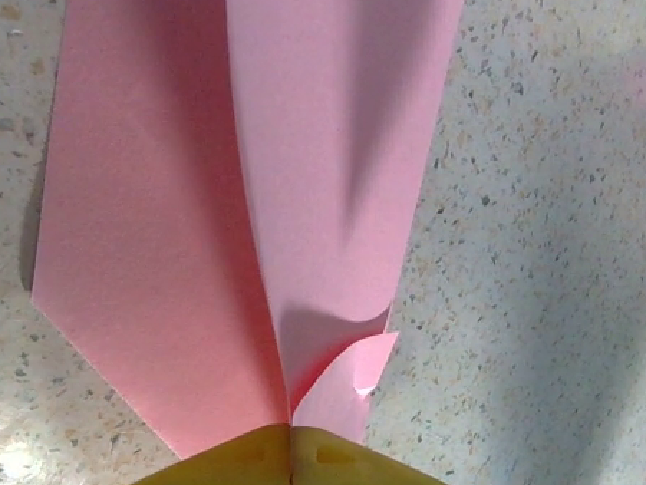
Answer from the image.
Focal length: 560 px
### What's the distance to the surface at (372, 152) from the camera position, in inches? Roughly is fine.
Roughly 6 in.

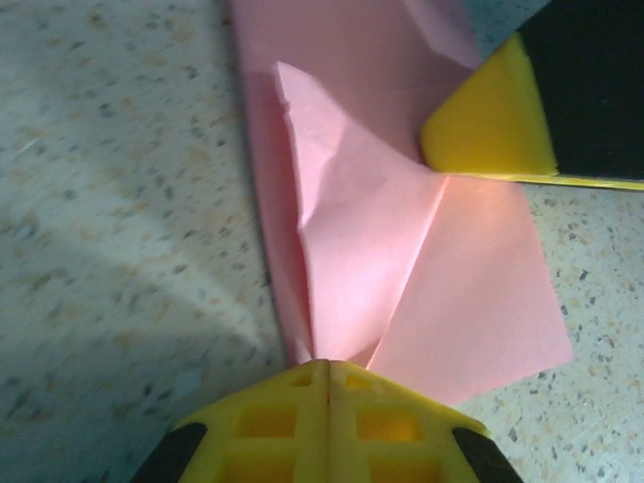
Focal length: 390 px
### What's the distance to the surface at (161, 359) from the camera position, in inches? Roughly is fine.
Roughly 3 in.

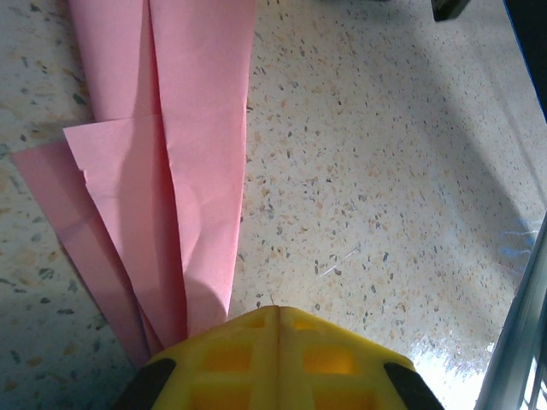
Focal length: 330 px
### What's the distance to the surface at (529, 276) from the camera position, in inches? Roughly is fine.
Roughly 11 in.

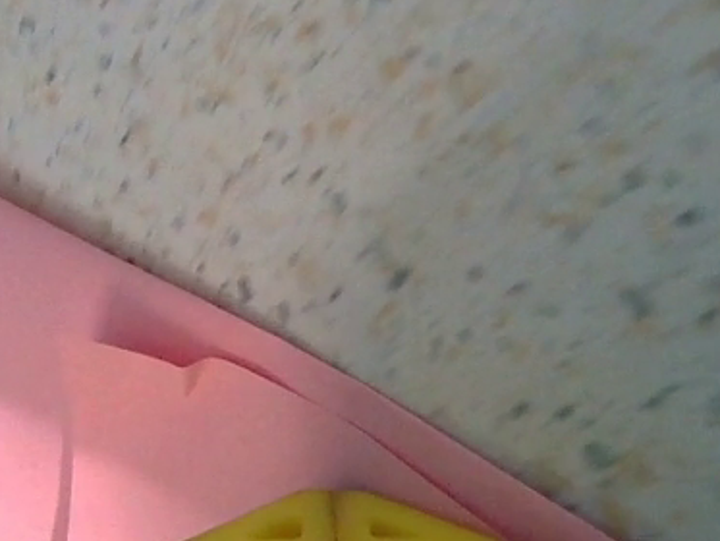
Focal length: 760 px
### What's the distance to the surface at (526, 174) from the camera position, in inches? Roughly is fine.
Roughly 3 in.

